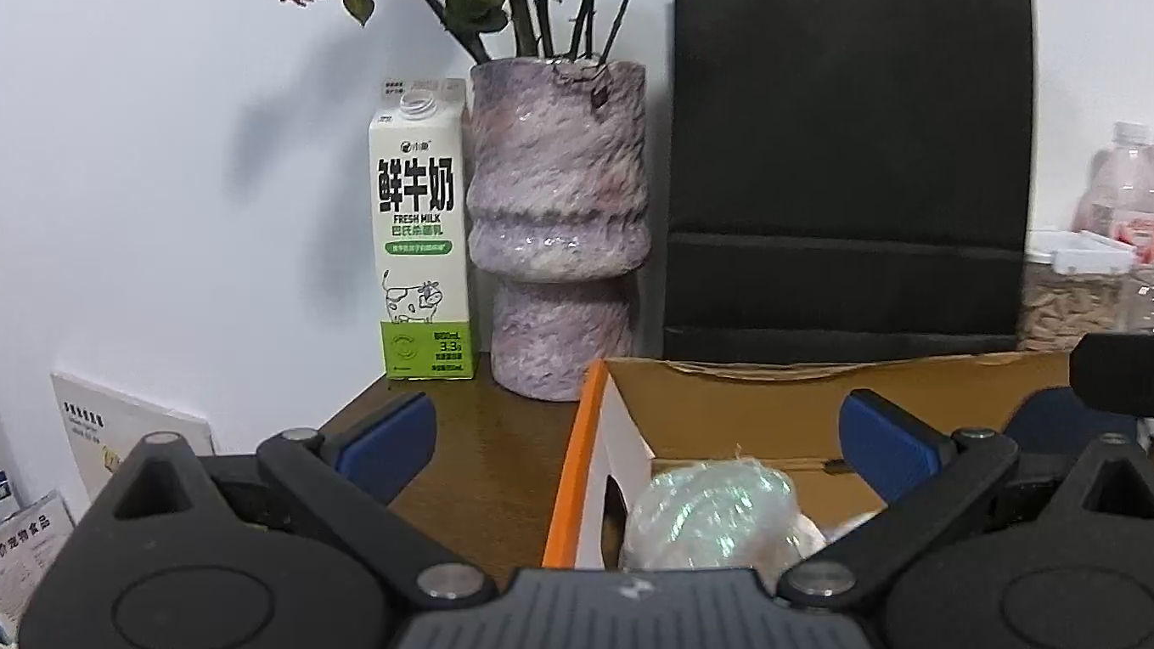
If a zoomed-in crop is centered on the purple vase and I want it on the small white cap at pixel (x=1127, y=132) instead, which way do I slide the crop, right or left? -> right
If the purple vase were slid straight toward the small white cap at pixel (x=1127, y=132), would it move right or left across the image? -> right
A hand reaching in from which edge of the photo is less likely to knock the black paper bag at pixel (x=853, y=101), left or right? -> left
